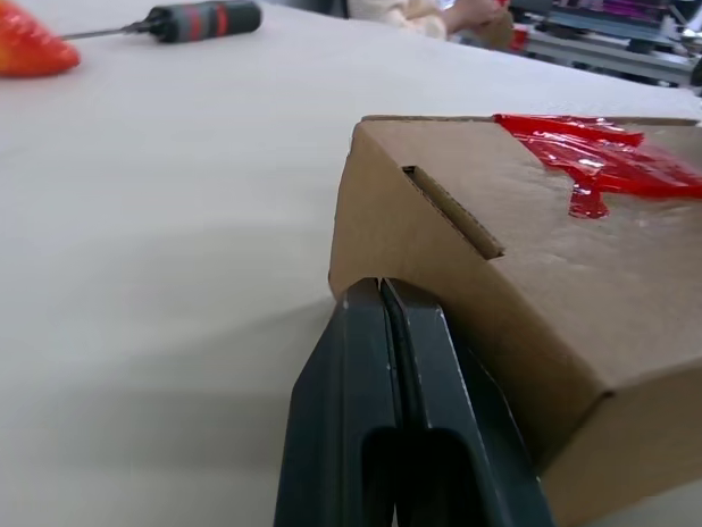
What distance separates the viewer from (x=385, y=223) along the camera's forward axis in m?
0.107

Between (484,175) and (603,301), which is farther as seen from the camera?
(484,175)

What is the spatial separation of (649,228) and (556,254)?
3.1cm

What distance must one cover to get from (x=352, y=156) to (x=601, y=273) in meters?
0.069

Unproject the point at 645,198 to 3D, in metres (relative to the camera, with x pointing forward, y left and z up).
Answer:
(0.106, -0.071, 0.016)

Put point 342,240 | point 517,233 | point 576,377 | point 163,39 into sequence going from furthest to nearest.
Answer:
point 163,39
point 342,240
point 517,233
point 576,377

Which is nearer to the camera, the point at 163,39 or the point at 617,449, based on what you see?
the point at 617,449

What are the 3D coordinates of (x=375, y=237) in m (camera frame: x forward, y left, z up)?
(0.113, -0.006, 0.007)

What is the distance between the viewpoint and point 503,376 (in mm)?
71

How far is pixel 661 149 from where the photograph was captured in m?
0.132

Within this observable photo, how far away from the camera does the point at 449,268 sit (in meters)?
0.084

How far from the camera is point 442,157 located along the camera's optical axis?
0.108 meters

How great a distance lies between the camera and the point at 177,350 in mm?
122

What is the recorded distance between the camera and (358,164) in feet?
0.389

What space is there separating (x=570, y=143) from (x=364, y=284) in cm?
8.4

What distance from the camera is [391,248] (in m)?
0.105

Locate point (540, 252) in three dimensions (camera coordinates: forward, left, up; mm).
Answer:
(80, -34, 2)

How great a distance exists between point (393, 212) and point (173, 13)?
0.396 metres

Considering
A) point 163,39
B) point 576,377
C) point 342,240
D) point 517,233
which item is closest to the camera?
point 576,377

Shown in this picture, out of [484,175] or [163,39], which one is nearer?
[484,175]

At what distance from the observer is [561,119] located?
0.459 feet

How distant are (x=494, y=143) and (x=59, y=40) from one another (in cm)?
32.4

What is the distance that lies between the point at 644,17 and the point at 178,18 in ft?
3.546
